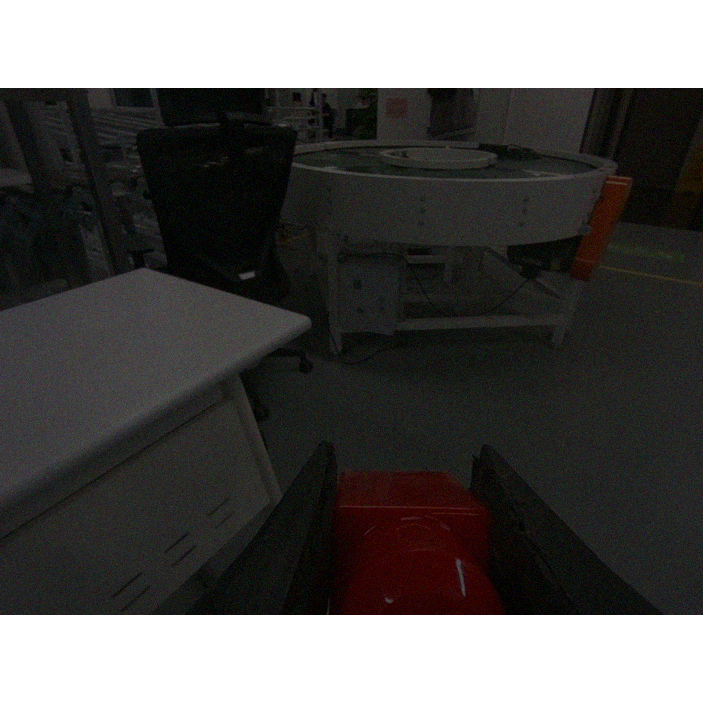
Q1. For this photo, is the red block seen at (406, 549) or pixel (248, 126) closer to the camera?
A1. red block seen at (406, 549)

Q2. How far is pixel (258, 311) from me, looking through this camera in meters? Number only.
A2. 0.794

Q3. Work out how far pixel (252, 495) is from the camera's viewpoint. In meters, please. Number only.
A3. 0.919

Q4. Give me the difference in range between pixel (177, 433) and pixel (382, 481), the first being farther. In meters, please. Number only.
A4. 0.670

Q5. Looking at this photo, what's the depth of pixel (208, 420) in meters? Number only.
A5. 0.811

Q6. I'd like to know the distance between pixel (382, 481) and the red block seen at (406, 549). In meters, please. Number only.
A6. 0.021

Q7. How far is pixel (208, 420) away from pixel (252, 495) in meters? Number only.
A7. 0.211

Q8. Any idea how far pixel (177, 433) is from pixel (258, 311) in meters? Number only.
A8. 0.255

